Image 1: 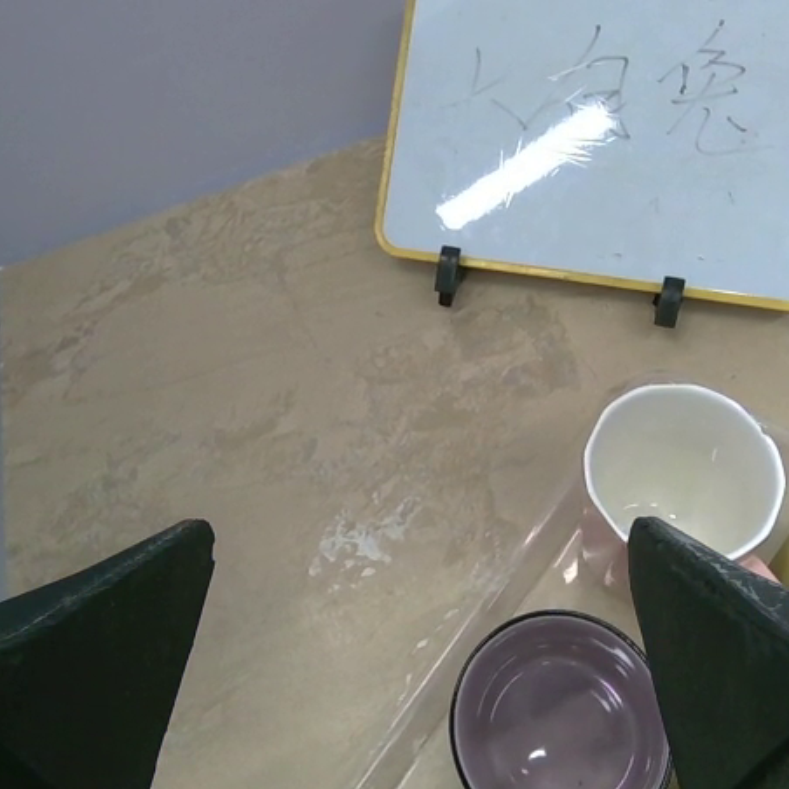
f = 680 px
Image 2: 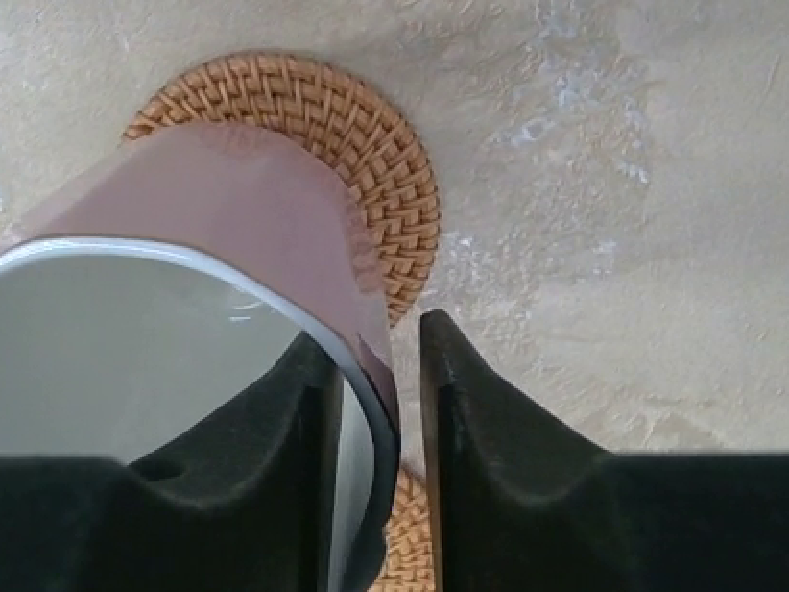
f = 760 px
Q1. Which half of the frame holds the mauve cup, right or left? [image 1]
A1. right

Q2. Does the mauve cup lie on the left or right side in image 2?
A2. left

